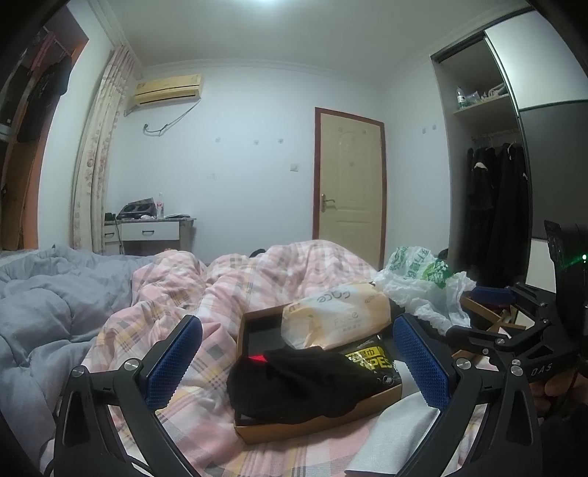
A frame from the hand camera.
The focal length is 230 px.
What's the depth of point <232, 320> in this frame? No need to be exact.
0.3 m
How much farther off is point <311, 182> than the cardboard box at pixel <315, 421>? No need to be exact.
2.2 m
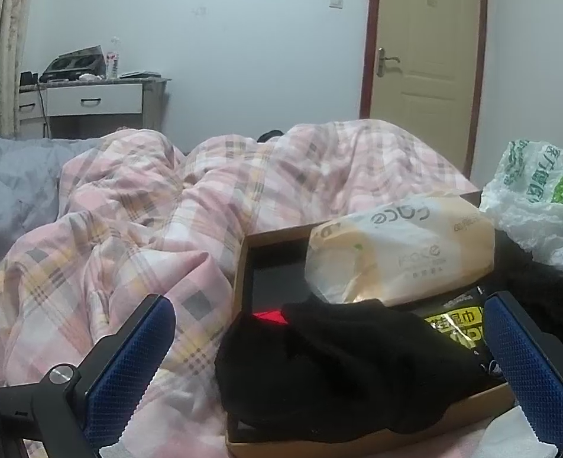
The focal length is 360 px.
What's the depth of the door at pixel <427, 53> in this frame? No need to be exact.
2.1 m
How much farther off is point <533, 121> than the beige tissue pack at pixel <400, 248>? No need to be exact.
1.4 m
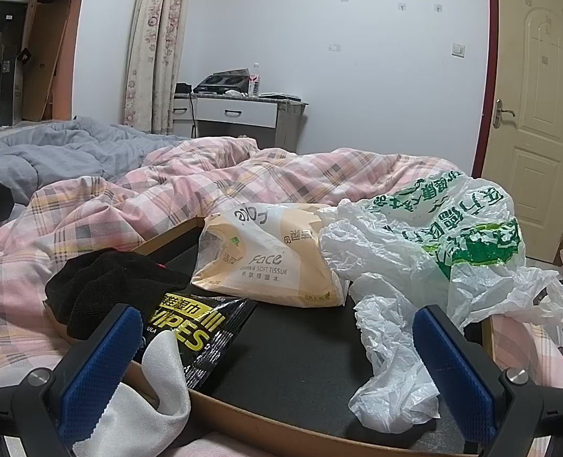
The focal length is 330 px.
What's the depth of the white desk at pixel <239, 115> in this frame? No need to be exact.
2.0 m
